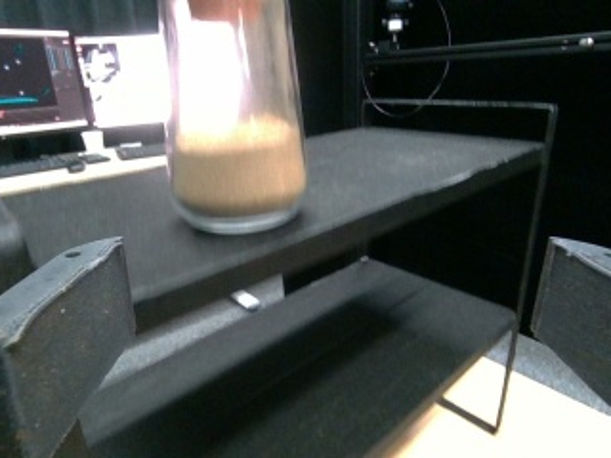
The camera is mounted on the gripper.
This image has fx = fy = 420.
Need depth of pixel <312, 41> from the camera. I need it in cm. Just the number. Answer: 130.9
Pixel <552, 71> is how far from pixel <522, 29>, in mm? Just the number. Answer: 154
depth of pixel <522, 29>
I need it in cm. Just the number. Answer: 105.0
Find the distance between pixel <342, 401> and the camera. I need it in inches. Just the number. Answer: 10.9
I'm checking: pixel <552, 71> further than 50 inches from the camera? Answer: no
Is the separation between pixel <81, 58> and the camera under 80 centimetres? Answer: no
